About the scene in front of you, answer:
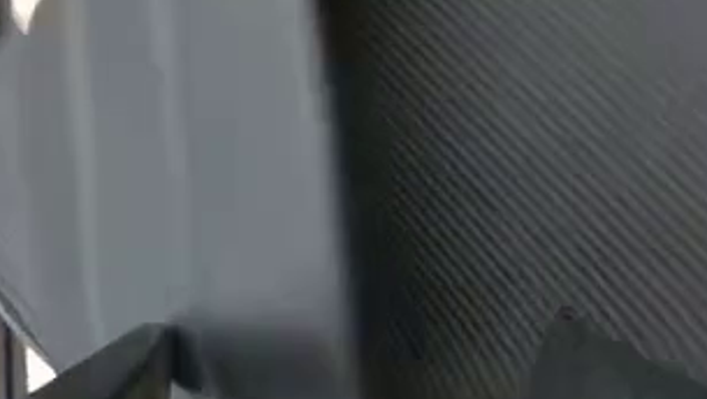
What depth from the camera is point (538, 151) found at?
4.81 inches

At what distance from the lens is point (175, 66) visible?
0.383 feet

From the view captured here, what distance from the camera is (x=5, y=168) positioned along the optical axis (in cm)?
15.9

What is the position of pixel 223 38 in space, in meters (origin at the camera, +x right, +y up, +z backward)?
(-0.019, 0.024, -0.110)

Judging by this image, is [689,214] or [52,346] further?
[52,346]

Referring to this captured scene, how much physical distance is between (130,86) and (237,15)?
0.03m

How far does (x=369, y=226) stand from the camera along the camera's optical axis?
123mm

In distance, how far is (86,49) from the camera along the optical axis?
0.440 feet

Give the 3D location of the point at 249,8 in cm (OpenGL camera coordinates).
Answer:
(-1.5, 2.7, -10.7)

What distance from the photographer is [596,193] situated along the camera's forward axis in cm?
11.9

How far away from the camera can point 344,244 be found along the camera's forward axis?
0.324 ft

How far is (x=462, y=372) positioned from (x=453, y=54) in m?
0.05

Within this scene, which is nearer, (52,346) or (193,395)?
(193,395)

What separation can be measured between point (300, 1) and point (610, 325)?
0.07 meters

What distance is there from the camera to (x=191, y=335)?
116 mm

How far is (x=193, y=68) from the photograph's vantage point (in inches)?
4.48

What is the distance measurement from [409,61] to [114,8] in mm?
52

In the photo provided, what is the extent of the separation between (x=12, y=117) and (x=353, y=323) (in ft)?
0.33

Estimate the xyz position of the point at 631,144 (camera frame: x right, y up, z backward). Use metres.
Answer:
(0.042, 0.008, -0.119)

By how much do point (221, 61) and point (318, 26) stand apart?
1.7 centimetres
